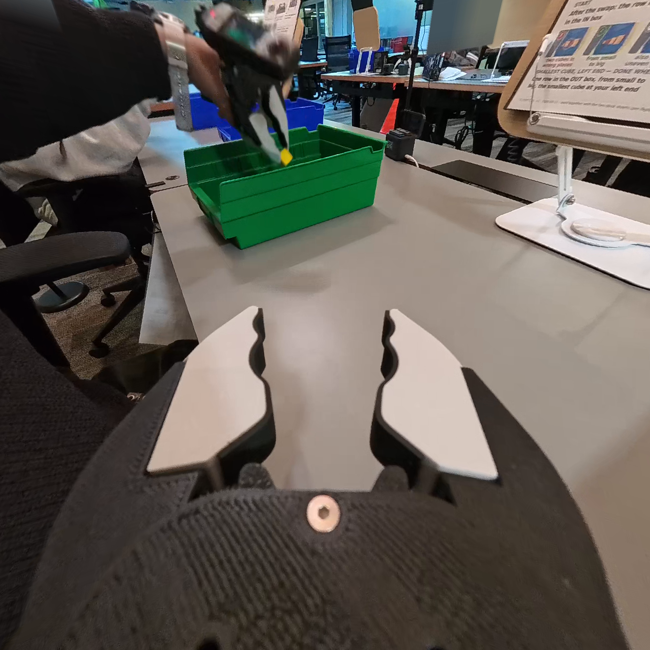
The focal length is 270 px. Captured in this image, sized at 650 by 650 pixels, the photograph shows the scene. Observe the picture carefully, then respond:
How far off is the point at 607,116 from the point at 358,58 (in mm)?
2929

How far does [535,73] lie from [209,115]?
113.9cm

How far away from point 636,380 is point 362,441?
0.25 meters

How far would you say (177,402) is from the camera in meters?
0.08

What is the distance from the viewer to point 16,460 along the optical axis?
0.17m

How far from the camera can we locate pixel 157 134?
1088 mm

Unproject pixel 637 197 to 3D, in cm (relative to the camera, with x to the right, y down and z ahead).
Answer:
(54.5, -22.2, 47.6)

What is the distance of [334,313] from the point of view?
31.6 cm

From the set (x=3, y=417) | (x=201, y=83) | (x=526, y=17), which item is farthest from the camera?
(x=526, y=17)

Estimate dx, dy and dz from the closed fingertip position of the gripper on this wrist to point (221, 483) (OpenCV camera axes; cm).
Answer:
(-2.5, 4.5, -8.0)

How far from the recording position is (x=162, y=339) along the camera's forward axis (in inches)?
35.43

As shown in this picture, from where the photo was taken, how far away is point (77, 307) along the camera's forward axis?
147.9 cm

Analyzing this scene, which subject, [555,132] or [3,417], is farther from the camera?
[555,132]

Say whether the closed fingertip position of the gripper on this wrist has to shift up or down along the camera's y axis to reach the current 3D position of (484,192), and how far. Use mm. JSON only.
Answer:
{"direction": "up", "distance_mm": 252}

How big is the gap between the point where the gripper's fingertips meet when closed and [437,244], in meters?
0.33

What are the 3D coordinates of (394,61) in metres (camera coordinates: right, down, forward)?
(0.611, -2.313, 2.396)

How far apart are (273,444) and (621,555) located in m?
0.23

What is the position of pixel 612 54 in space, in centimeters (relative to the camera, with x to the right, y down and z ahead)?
(29.6, -27.8, 28.0)

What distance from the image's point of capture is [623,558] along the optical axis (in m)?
0.16

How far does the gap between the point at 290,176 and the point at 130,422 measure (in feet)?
1.29

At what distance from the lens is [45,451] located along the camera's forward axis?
18.4cm

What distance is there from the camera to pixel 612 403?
223 mm

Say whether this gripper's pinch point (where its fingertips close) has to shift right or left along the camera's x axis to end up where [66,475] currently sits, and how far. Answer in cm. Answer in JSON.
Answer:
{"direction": "left", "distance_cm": 17.7}

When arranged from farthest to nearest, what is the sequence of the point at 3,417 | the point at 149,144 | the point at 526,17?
the point at 526,17 > the point at 149,144 > the point at 3,417

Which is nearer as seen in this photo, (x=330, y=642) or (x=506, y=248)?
(x=330, y=642)

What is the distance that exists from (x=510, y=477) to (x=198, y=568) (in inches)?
2.52

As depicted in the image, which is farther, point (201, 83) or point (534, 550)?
point (201, 83)
